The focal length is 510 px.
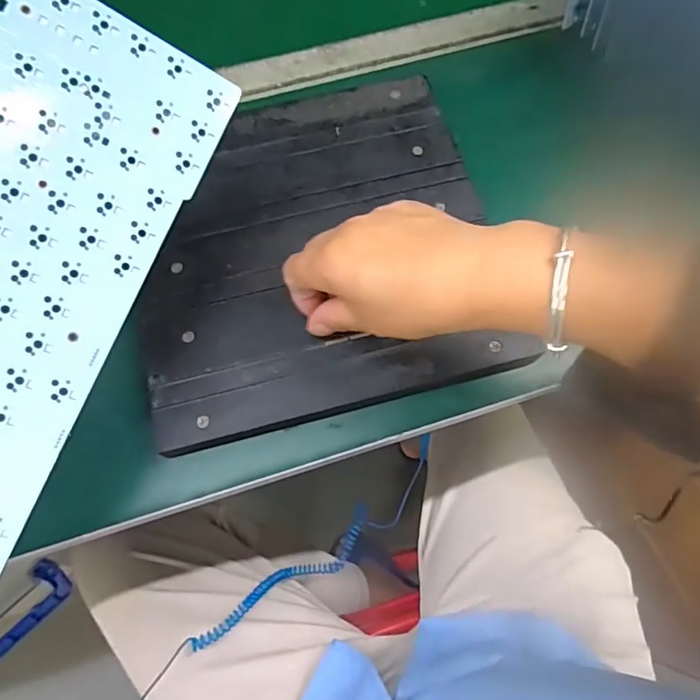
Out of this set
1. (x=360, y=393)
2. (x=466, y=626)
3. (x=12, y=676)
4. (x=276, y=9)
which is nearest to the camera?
(x=360, y=393)

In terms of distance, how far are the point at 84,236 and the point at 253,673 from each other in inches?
15.88

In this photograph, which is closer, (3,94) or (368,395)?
(3,94)

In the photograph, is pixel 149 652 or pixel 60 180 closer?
pixel 60 180

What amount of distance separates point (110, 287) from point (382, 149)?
228 millimetres

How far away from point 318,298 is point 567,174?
23.7 centimetres

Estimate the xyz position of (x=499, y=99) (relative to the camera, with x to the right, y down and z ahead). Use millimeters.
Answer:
(129, -215, 443)

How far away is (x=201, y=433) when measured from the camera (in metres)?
0.313

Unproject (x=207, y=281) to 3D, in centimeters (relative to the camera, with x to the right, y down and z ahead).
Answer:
(-9.7, -4.7, 34.9)

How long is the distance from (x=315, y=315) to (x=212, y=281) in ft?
0.278

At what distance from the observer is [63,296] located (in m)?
0.253

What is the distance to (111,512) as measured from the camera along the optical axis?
0.324 metres

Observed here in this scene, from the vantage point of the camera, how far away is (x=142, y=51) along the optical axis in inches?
10.35

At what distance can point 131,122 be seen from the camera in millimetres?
262

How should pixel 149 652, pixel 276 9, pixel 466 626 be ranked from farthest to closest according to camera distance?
pixel 276 9 → pixel 149 652 → pixel 466 626

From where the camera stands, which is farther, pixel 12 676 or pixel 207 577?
pixel 12 676

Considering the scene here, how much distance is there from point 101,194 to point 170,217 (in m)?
0.034

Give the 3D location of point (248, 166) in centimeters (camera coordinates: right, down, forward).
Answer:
(-7.3, -13.2, 37.0)

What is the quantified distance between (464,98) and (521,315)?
0.296m

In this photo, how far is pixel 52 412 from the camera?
0.250 metres

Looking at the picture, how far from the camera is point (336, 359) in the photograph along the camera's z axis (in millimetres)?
328

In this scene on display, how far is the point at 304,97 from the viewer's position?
41.3 centimetres

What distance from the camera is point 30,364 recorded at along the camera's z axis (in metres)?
0.248
